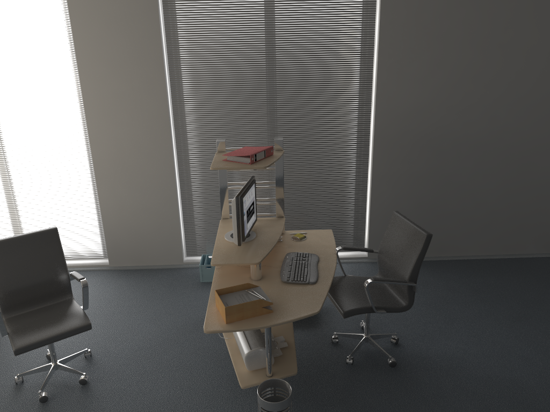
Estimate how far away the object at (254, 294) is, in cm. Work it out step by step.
Edges: (248, 289), (265, 300)
Real size ≈ 12.4 cm
Size in pixels = √((265 - 248)² + (300 - 289)²) = 20 px
Focal length ≈ 480 px
Distance from the camera = focal length × real size / size in pixels = 480 × 12.4 / 20 = 297.6 cm
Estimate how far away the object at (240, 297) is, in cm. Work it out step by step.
Edges: (215, 304), (266, 294)
Real size ≈ 32.4 cm
Size in pixels = √((266 - 215)² + (304 - 294)²) = 52 px
Distance from the camera = focal length × real size / size in pixels = 480 × 32.4 / 52 = 299.1 cm
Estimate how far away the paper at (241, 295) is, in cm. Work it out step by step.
Edges: (220, 299), (265, 294)
Real size ≈ 28.5 cm
Size in pixels = √((265 - 220)² + (299 - 294)²) = 45 px
Distance from the camera = focal length × real size / size in pixels = 480 × 28.5 / 45 = 304.0 cm
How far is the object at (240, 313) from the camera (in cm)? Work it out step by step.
Edges: (218, 311), (272, 311)
Real size ≈ 34.0 cm
Size in pixels = 272 - 218 = 54 px
Distance from the camera = focal length × real size / size in pixels = 480 × 34.0 / 54 = 302.2 cm
